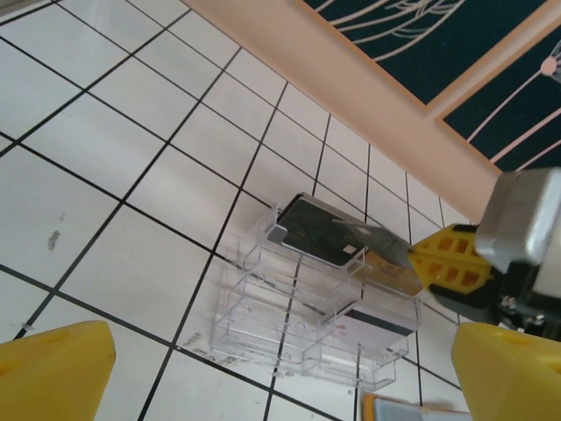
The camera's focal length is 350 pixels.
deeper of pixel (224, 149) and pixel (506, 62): Pixel (506, 62)
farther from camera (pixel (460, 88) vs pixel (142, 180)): Pixel (460, 88)
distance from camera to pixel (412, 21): 548 millimeters
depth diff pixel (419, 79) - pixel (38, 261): 344 millimeters
